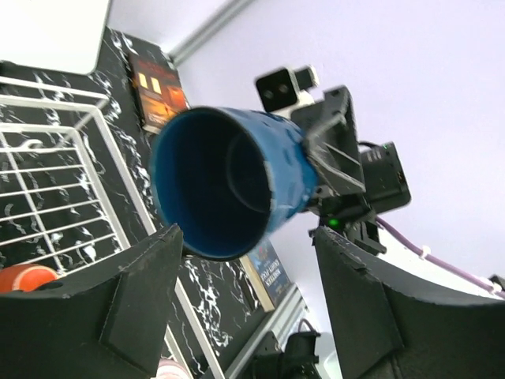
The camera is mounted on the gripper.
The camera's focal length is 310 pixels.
- the dish rack at (x=46, y=159) depth along approach from the jaw tips (cm): 23
- the dish rack at (x=46, y=159) side relative to gripper (left/right): left
